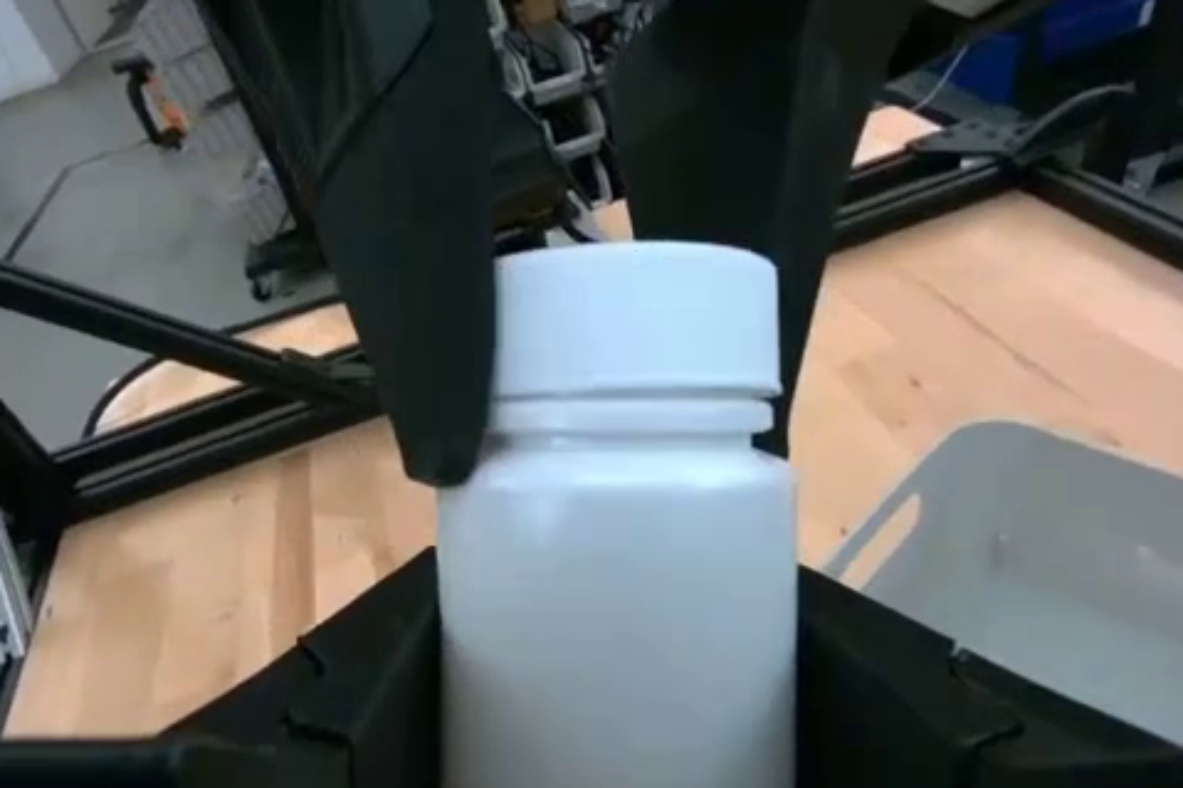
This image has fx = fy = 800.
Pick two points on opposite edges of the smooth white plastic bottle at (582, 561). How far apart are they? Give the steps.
True span: about 3.7 cm
Edge pixels: (440, 561), (794, 561)
Span in pixels = 794 - 440 = 354 px
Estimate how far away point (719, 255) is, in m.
0.077
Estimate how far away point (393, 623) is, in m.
0.079
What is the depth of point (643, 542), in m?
0.074
